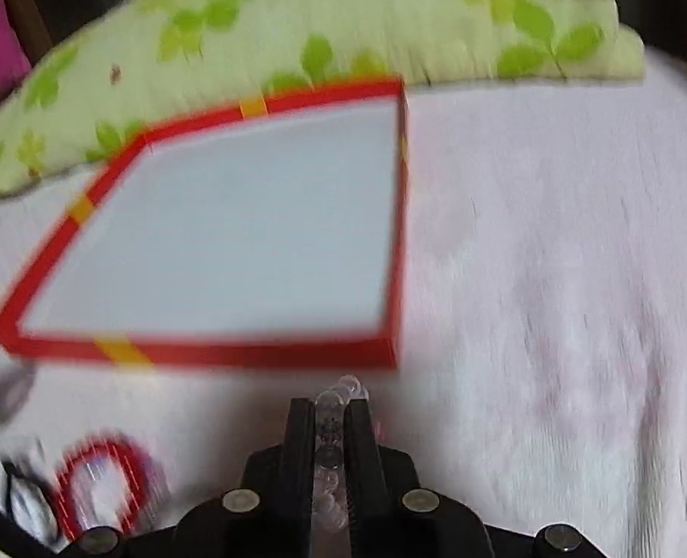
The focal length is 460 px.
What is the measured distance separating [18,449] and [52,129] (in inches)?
15.47

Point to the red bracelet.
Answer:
(100, 482)

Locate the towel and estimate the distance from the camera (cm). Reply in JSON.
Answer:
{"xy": [616, 325], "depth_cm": 19.4}

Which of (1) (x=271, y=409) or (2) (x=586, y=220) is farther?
(2) (x=586, y=220)

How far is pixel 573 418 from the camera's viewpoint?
16.7 centimetres

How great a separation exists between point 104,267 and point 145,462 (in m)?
0.167

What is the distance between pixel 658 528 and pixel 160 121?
49.7 cm

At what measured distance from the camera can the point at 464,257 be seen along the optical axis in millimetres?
244

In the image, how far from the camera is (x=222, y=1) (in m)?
0.429

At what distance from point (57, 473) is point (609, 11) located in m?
0.560

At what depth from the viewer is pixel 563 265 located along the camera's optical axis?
0.228 m

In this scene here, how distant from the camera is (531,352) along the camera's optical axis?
0.641ft

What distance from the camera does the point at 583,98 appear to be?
1.159ft

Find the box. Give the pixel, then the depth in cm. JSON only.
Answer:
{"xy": [240, 351], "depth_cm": 20.0}

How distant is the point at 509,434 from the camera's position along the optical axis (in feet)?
0.556

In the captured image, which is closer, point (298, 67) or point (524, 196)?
point (524, 196)

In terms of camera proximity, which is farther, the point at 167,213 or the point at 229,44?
the point at 229,44

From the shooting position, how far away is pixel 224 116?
404 millimetres

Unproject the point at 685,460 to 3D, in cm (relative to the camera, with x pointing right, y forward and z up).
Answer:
(14.0, 13.9, -7.2)

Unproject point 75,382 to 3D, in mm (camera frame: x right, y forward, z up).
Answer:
(-157, 234, -60)
